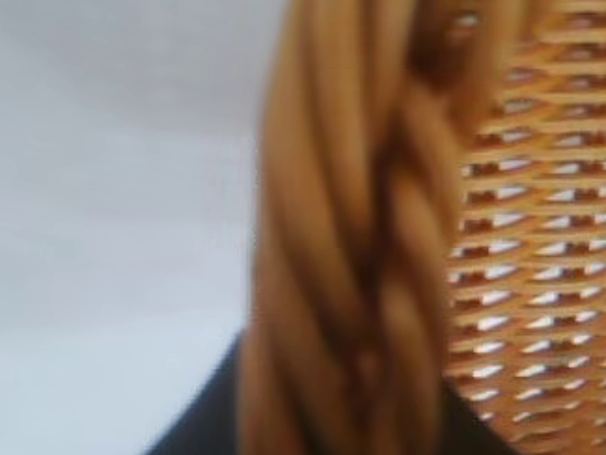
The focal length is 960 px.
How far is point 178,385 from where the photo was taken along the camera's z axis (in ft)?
0.860

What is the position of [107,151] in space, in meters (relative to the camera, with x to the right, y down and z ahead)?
(-0.048, -0.019, 0.237)

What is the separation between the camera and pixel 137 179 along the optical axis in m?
0.241

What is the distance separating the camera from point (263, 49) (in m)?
0.239

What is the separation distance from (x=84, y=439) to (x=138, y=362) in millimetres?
25

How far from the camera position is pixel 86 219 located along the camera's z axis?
0.241m

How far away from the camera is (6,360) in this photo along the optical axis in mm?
246

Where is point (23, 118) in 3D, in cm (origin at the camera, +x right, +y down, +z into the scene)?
(-6.6, -2.6, 22.9)

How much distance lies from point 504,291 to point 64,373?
5.02 inches

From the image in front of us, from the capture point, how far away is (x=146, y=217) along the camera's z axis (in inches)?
9.64

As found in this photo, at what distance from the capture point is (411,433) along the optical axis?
0.090m

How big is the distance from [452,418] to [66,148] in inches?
6.35

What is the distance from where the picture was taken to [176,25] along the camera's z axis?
232 mm

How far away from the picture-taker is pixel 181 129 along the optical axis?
0.788ft

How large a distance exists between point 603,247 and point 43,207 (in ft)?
0.437

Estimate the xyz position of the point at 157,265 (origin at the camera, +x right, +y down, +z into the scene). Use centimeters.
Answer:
(-3.7, 1.0, 25.0)

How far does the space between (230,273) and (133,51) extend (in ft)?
0.209
